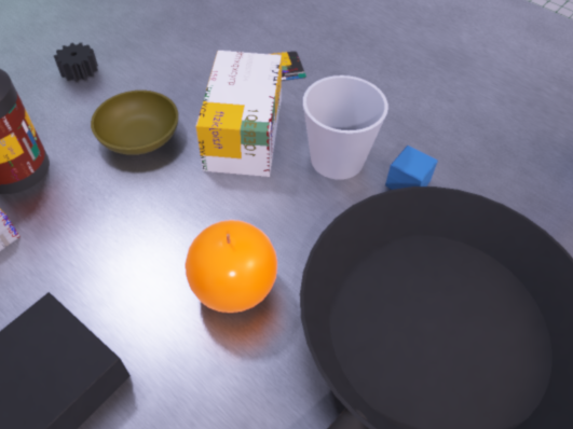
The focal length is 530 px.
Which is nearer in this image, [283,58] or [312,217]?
[312,217]

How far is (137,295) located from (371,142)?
260 millimetres

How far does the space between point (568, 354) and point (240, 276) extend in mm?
269

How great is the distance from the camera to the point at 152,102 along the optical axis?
1.947 feet

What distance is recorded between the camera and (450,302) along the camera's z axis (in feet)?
1.529

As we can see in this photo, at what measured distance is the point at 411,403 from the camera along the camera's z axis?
0.414 meters

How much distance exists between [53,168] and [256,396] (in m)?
0.318

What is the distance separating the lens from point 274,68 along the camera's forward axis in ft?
1.823

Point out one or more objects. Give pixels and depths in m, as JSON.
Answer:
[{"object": "box", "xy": [241, 113], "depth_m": 0.513}, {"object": "cube", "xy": [410, 169], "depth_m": 0.516}, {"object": "pan", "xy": [452, 329], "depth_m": 0.451}, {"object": "cup", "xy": [342, 112], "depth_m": 0.556}]

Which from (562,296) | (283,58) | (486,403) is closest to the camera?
(486,403)

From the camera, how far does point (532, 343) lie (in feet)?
1.460

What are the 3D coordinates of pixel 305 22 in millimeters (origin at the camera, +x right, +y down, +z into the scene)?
(27, -263, 719)

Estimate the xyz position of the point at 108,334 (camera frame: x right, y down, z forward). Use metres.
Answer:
(-0.148, 0.100, 0.446)

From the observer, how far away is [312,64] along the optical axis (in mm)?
665

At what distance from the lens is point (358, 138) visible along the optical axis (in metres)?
0.491

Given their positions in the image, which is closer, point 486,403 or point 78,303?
point 486,403

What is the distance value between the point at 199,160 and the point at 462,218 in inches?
10.74

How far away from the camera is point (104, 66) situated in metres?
0.653
